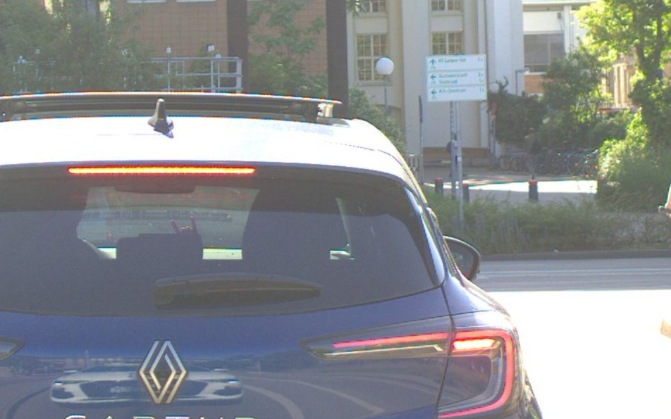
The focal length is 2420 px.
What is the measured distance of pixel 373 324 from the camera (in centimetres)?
498

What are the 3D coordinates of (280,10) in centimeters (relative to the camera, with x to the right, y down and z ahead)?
(-152, -553, 6716)

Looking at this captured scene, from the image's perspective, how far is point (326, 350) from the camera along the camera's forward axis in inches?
195

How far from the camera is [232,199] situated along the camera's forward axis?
17.1 feet

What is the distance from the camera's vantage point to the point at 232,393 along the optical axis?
4.86 metres

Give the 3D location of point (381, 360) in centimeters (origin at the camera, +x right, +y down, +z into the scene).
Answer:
(9, 31, 494)

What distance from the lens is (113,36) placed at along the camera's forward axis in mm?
40917

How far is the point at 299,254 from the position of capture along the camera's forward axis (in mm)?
5116

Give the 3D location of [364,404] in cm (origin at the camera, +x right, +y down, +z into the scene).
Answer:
(6, 39, 492)

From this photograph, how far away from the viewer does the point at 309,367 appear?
16.2 feet

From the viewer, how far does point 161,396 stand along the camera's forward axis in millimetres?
4796

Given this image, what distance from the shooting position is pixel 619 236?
131 ft
